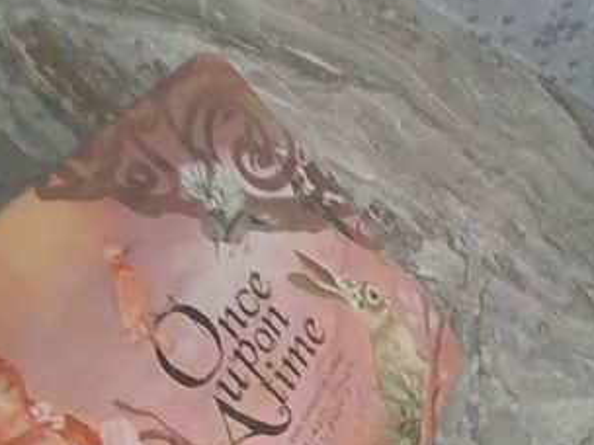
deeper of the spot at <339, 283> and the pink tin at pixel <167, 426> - The spot at <339, 283>
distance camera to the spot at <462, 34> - 0.66 m
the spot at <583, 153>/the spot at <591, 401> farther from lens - The spot at <583, 153>
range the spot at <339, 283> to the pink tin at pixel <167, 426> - 0.10 m
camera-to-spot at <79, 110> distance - 0.37 m
